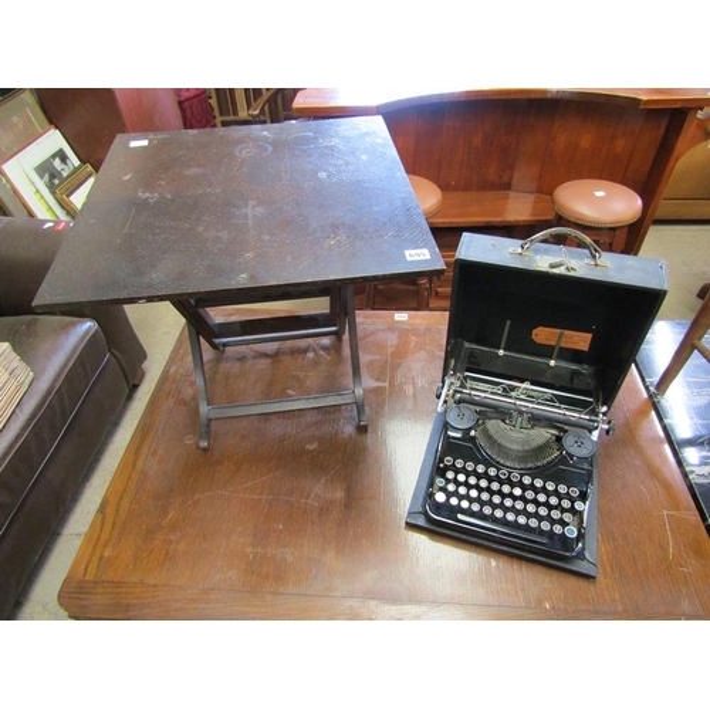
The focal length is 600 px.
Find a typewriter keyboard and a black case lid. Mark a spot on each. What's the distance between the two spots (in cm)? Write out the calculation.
Typewriter keyboard: at (510, 501), depth ~ 88.3 cm
Black case lid: at (553, 313), depth ~ 91.3 cm
Gap across the image ~ 28.9 cm
Depth gap = 91.3 - 88.3 = 3.0 cm
Total distance = sqrt(gap across the image**2 + depth gap**2) = sqrt(28.9**2 + 3.0**2) = 29.1 cm
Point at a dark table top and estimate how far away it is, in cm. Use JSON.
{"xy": [242, 216], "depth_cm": 97.2}
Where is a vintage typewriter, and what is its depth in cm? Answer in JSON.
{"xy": [533, 394], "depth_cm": 95.7}
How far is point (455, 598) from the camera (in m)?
0.853
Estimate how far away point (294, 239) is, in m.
0.917
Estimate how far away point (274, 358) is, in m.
1.225
